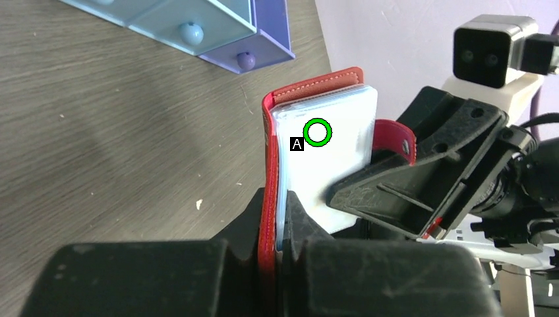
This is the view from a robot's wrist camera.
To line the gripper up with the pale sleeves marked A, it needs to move 0.02 m right.
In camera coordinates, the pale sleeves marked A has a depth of 0.15 m.
